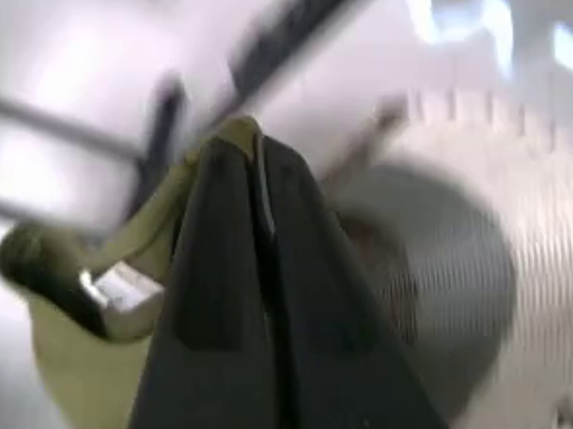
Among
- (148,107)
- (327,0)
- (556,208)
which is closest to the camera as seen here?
(327,0)

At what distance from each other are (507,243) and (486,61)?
23.47 inches

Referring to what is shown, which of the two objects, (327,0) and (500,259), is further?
(500,259)

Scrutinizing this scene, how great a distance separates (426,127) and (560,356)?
25.7 cm

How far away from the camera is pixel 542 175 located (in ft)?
2.261

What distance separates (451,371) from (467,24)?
73.5 cm

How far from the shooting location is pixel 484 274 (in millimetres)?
806

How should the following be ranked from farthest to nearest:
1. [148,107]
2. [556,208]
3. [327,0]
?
[148,107] > [556,208] > [327,0]

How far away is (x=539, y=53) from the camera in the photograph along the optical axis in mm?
1310

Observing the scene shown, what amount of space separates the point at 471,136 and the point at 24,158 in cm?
57.7

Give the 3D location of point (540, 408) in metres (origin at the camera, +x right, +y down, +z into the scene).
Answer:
(0.223, 0.172, 0.609)

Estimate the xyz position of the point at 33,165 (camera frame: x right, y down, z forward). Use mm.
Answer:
(-354, -68, 839)

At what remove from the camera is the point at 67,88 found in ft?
2.900

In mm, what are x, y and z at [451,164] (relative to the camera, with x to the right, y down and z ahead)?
(173, -56, 704)

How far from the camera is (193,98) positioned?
97.5cm

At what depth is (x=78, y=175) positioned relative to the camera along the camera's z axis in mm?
865

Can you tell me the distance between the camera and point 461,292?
0.831m

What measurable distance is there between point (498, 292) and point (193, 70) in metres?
0.544

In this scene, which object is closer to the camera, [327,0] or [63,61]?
[327,0]

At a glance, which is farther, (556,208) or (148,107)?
(148,107)

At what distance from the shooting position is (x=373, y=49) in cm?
115.1

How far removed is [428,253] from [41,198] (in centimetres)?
52.9

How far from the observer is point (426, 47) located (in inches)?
47.34
